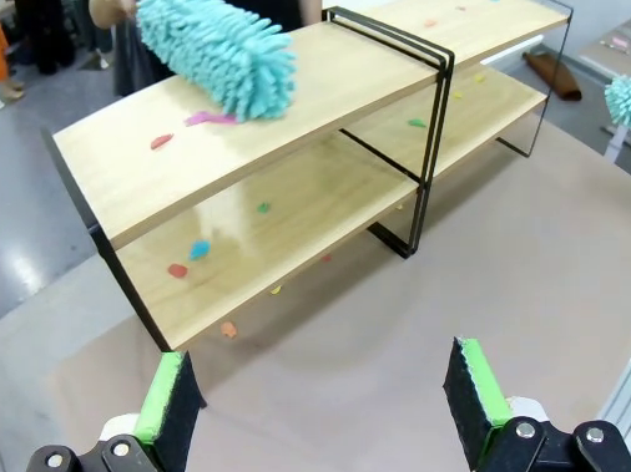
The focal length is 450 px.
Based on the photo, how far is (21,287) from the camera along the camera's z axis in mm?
1658

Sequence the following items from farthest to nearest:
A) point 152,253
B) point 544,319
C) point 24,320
point 24,320
point 544,319
point 152,253

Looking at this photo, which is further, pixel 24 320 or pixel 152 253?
pixel 24 320

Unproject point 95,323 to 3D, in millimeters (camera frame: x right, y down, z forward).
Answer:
(-820, 322, 1527)

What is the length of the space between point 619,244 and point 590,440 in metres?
0.849

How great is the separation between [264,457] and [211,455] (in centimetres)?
7.1

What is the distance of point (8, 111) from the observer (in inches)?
103.26

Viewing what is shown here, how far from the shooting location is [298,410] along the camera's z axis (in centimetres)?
57.2

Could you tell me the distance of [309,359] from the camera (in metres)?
0.624

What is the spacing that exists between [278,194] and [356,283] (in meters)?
0.198

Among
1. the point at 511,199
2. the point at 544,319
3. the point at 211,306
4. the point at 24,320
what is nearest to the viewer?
the point at 211,306

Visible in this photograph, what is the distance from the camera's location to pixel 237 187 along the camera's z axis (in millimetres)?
626

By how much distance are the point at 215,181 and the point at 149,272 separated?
22.4cm

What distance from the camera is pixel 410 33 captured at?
549 millimetres

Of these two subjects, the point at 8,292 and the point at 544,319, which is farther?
the point at 8,292

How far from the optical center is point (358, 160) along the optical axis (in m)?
0.659

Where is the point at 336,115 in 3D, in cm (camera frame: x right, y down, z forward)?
(1.9, -11.5, 41.8)

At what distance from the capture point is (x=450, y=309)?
0.671 m

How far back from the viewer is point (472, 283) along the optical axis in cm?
70.1

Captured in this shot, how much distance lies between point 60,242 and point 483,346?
183.7cm

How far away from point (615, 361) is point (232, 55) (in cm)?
69.1

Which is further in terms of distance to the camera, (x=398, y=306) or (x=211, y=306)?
(x=398, y=306)

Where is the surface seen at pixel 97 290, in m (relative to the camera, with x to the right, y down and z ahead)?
(-0.851, 0.212, 1.623)
